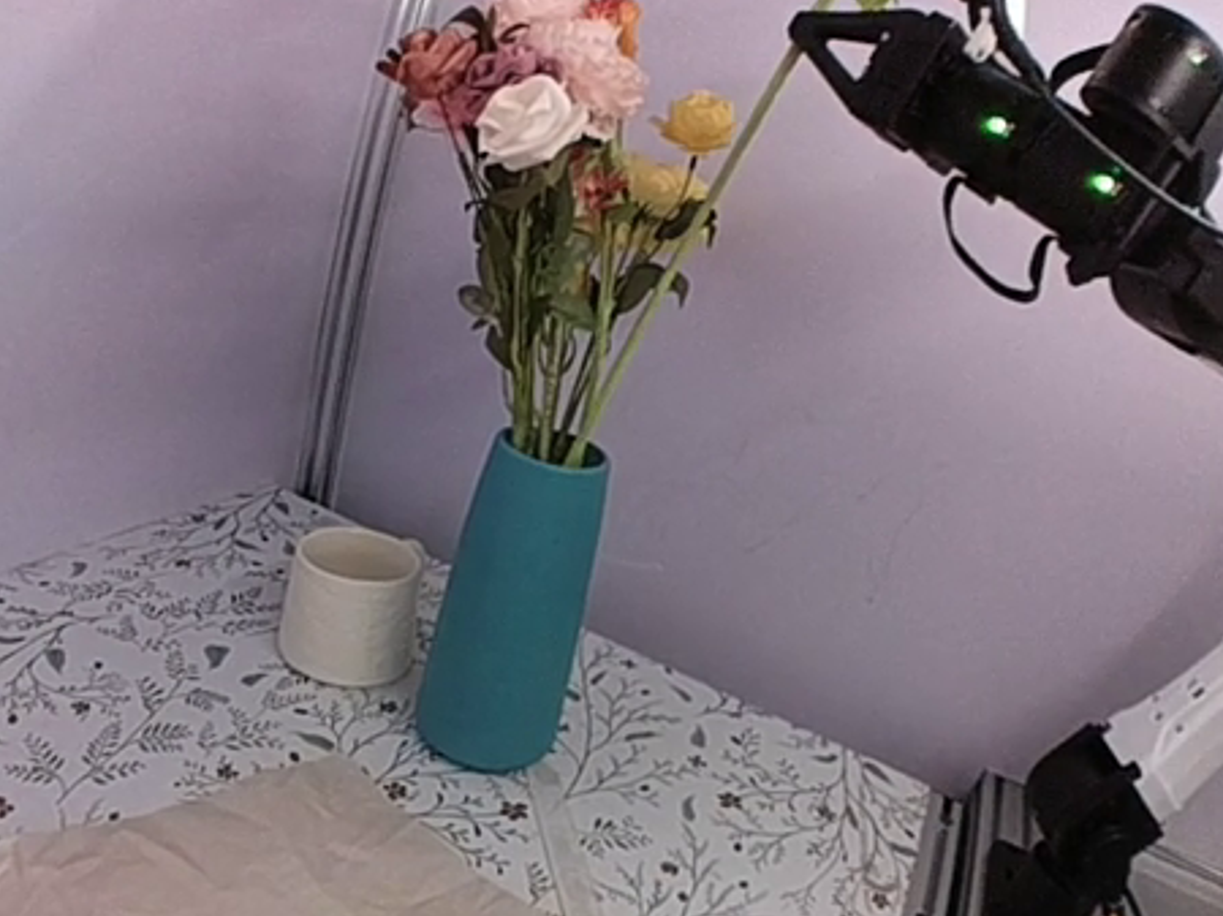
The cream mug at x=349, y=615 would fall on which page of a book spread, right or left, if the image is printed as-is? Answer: left
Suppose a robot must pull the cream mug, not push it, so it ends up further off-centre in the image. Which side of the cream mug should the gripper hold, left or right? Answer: left
